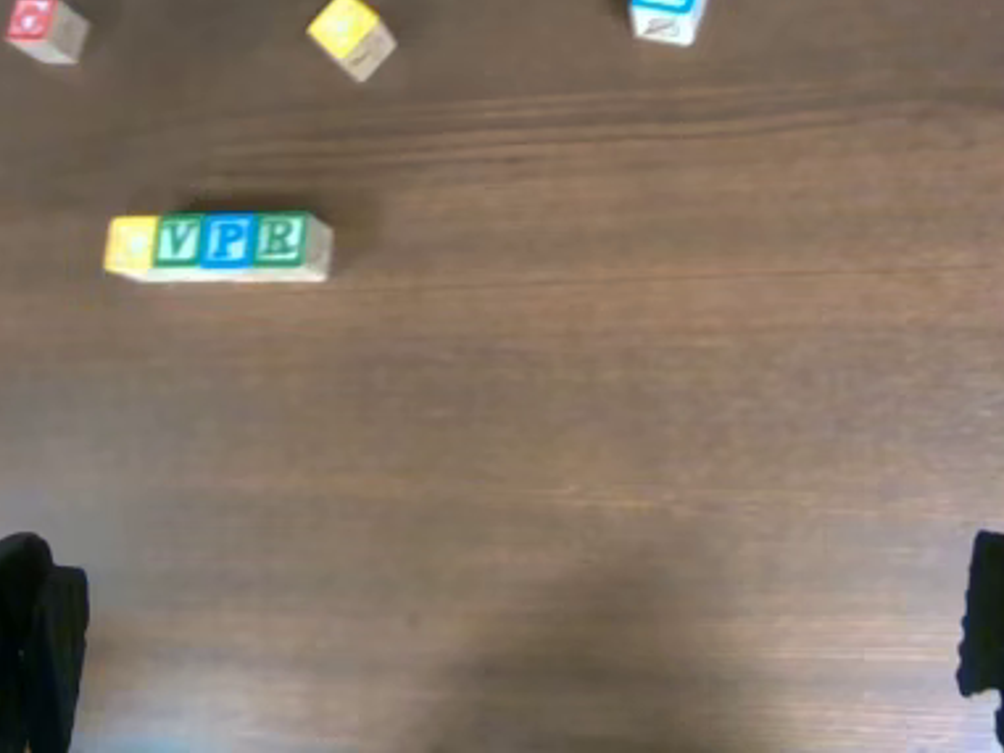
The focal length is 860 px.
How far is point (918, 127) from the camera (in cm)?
40.3
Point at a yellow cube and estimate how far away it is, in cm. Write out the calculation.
Pixel: (346, 30)
Opposite edges: (326, 8), (382, 64)
Size in pixels = √((382 − 326)² + (64 − 8)²) = 79 px
Physical size ≈ 4.3 cm
Depth = focal length × physical size / size in pixels = 860 × 4.3 / 79 = 46.8 cm
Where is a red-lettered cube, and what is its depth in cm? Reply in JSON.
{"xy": [48, 27], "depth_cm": 53.4}
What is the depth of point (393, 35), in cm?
49.5
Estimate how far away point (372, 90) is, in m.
0.488
